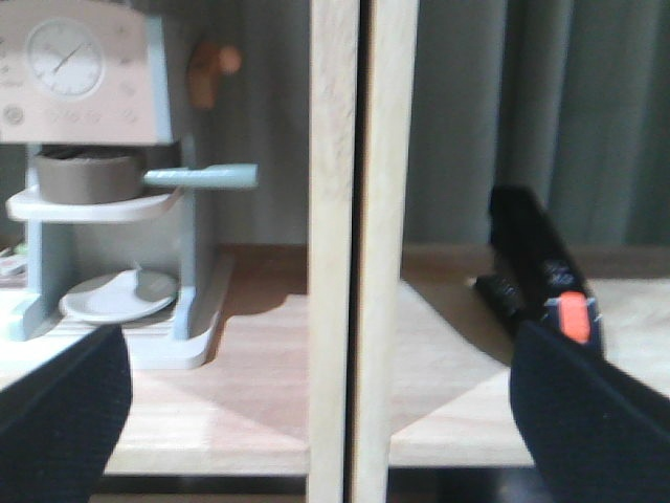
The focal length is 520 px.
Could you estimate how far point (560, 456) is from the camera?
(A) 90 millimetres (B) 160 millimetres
(A) 90 millimetres
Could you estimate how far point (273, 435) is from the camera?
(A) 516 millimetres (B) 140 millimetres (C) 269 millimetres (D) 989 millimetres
(C) 269 millimetres
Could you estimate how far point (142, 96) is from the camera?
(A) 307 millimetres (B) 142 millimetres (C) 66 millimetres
(A) 307 millimetres
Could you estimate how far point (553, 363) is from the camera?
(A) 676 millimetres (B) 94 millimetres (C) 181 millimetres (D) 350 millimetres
(B) 94 millimetres
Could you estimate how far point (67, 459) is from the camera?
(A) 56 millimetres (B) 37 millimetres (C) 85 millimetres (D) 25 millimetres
(C) 85 millimetres
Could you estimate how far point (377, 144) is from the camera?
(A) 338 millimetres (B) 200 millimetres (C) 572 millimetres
(B) 200 millimetres
